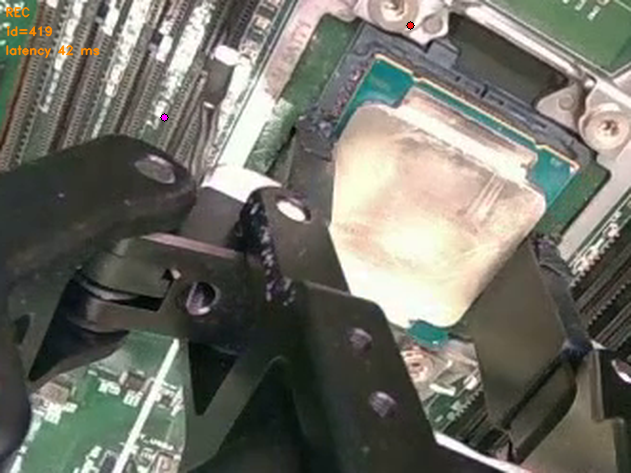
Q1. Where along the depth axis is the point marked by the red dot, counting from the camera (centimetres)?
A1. I'd estimate 13.3 cm.

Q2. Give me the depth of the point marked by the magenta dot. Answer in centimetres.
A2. 15.0 cm or so.

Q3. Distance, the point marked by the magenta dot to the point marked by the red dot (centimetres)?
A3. I get 5.1 cm.

